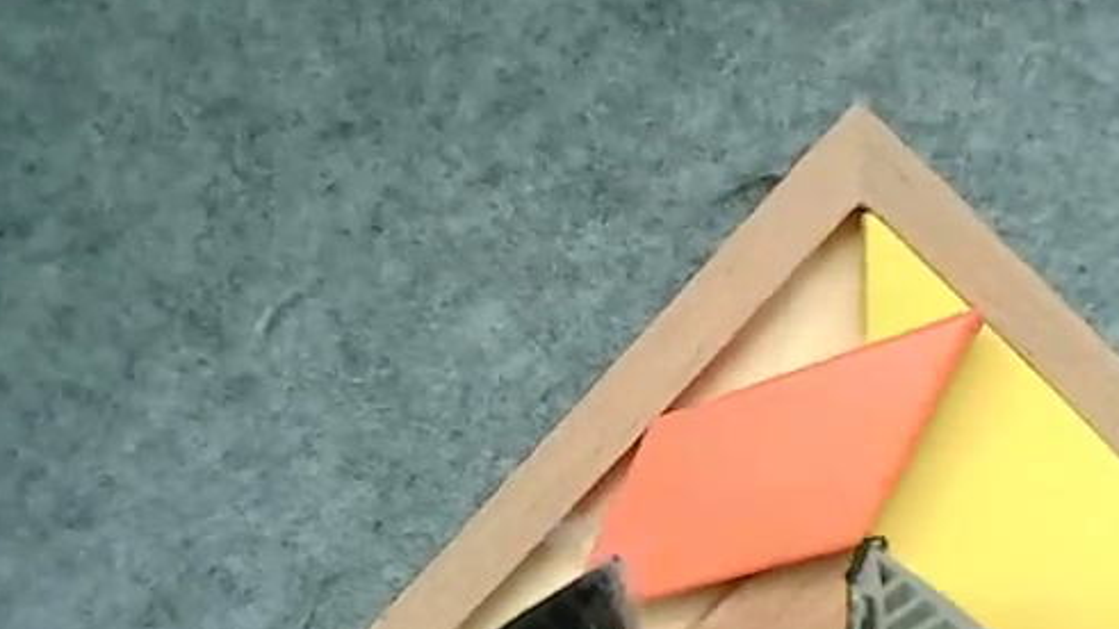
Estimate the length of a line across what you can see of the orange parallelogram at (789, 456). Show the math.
Real span ≈ 2.6 cm
Opposite edges: (764, 382), (823, 554)
Apparent span = √((823 − 764)² + (554 − 382)²) = 182 px
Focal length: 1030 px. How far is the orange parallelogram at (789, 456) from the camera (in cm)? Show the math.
Distance from the camera = focal length × real span ÷ apparent span = 1030 × 2.6 ÷ 182 = 14.7 cm
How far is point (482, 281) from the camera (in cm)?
16.0
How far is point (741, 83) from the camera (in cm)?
15.3
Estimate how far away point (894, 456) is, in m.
0.138
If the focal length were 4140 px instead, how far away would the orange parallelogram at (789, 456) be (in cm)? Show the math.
Distance from the camera = focal length × real span ÷ apparent span = 4140 × 2.6 ÷ 182 = 59.1 cm
